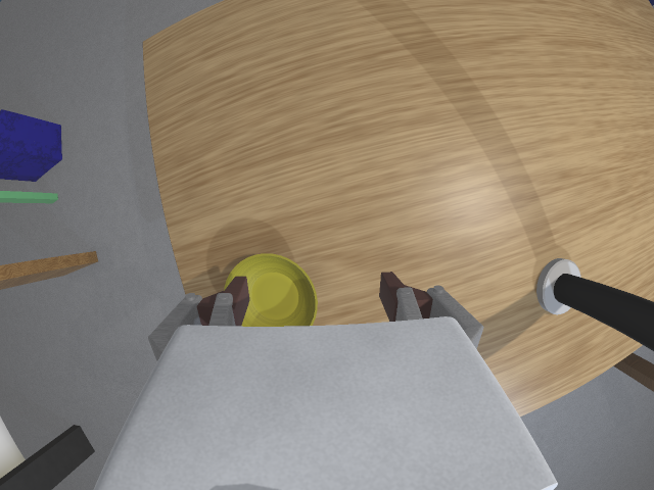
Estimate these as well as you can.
What's the camera depth reading for the bowl at (x=276, y=292)?
41.9 cm
What's the camera depth reading for the spot at (x=158, y=12)?
106.8 cm
What's the camera depth reading for the spot at (x=142, y=182)?
114.2 cm
What's the camera depth reading for the spot at (x=227, y=59)?
40.0 cm
